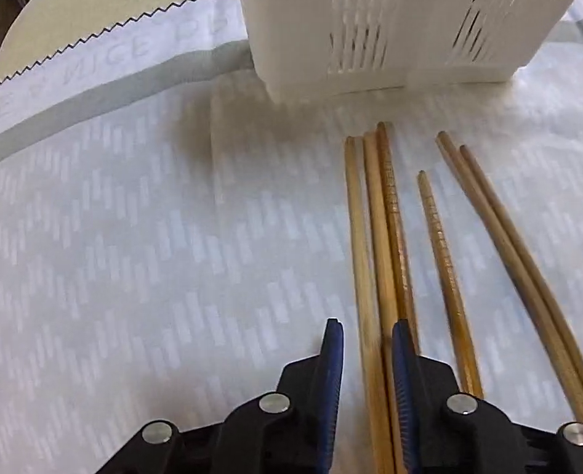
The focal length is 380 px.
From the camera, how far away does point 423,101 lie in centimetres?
16.5

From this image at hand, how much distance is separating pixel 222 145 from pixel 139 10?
0.134 m

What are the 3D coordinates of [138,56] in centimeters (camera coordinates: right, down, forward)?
(-9.3, -10.2, 19.0)

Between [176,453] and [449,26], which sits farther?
[449,26]

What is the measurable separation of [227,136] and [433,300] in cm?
11.4

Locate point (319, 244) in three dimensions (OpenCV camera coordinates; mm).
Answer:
(11, 3, 151)

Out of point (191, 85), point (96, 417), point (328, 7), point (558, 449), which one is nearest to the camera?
point (558, 449)

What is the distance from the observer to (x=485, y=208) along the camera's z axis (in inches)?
5.79

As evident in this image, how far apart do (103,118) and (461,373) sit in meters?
0.211

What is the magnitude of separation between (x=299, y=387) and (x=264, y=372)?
52mm

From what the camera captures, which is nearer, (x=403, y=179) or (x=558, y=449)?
(x=558, y=449)

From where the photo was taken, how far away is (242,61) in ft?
0.591

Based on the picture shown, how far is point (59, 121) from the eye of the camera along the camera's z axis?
184 millimetres

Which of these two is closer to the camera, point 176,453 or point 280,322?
point 176,453

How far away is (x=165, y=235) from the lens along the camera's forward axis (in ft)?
0.519

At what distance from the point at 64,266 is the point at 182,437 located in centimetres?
12.4

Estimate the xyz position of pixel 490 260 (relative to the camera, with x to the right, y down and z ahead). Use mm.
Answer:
(83, 10, 142)

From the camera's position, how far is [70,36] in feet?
0.675

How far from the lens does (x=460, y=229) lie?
14.7 cm

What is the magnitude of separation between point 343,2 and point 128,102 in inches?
4.94

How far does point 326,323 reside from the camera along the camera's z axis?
134 mm

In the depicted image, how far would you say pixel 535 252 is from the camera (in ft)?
0.463

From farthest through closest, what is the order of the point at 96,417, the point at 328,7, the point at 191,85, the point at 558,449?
the point at 191,85 > the point at 96,417 > the point at 328,7 > the point at 558,449
